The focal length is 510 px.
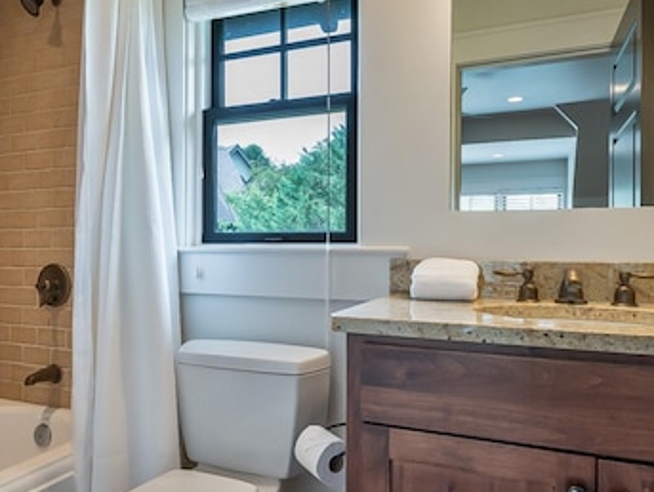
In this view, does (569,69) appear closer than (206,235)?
Yes

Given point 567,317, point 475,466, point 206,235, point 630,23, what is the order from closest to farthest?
point 475,466 → point 567,317 → point 630,23 → point 206,235

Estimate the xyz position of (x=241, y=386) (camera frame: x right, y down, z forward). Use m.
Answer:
(-0.26, 0.41, 1.48)

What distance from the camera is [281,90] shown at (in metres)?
1.83

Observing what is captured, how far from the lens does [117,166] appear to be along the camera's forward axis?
1524 mm

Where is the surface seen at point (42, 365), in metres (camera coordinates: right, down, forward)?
(-1.20, 0.50, 2.03)

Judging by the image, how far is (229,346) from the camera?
1.59 m

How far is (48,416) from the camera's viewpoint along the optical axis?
6.19 ft

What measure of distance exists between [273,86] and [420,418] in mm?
1291

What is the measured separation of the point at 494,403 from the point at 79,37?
2018 mm

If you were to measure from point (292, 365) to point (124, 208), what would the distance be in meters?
0.72

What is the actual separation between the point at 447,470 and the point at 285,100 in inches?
51.6

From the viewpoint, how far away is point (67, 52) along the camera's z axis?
78.5 inches

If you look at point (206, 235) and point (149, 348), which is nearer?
point (149, 348)

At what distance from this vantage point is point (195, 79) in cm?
187

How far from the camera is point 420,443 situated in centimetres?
100

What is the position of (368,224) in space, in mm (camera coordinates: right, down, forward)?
(120, -69, 1615)

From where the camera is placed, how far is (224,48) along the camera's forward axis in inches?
75.1

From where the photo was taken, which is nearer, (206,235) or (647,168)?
(647,168)

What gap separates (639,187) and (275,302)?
1080mm

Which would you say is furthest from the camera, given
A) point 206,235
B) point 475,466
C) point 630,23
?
point 206,235

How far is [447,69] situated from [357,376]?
3.19 ft

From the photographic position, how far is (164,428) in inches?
60.7
